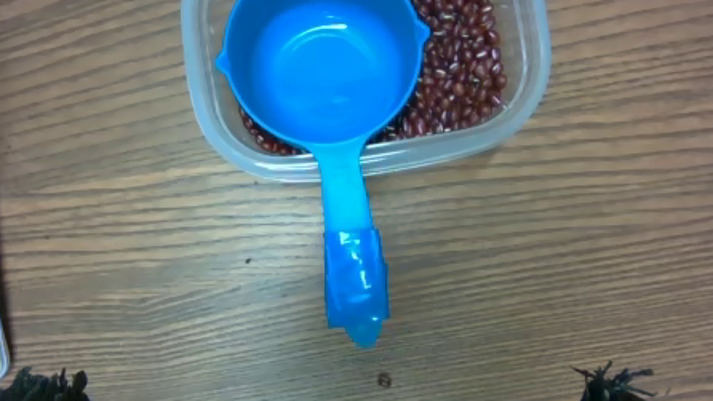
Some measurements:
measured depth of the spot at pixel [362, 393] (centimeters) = 30
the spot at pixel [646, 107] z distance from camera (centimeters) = 31
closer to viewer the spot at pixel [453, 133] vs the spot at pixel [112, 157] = spot at pixel [453, 133]
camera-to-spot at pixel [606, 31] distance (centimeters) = 31
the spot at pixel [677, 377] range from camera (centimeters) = 30
